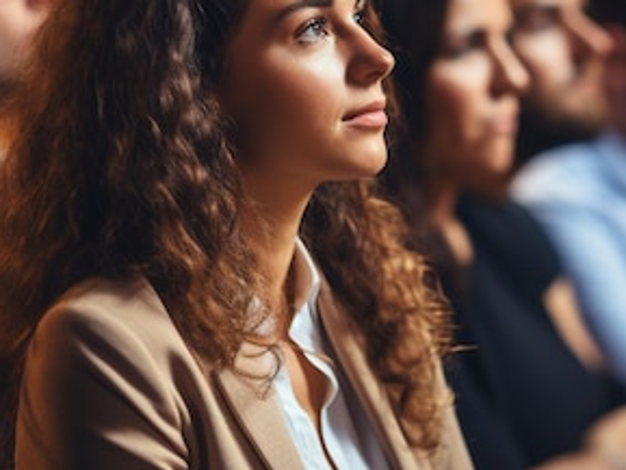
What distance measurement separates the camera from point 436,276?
210 centimetres

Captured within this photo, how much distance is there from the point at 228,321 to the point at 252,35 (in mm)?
291

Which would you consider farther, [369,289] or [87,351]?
[369,289]

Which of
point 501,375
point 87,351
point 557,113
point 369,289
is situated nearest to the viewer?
point 87,351

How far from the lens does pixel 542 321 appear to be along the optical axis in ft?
8.22

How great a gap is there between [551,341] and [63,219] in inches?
46.5

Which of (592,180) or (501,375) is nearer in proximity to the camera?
(501,375)

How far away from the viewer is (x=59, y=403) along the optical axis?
4.68 feet

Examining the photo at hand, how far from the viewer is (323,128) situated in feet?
4.97

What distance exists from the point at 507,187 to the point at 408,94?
0.33 meters

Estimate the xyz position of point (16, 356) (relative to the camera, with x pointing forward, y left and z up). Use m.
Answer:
(1.54, 0.30, -0.12)

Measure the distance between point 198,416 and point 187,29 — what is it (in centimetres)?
38

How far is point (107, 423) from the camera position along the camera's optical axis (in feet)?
4.66

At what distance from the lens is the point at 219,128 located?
5.01 ft

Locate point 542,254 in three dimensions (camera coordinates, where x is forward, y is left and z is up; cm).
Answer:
(257, -40, -3)

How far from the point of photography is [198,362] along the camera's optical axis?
1.50 meters

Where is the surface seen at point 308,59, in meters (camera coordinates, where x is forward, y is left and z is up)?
(1.52, 0.00, 0.18)

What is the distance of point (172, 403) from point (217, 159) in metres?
0.25

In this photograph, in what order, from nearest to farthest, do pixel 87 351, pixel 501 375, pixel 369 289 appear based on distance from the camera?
pixel 87 351 → pixel 369 289 → pixel 501 375

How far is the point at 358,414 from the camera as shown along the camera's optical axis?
1683mm

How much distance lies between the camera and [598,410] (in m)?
2.58

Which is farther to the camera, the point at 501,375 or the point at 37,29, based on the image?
the point at 501,375

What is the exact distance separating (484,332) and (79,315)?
3.25 feet
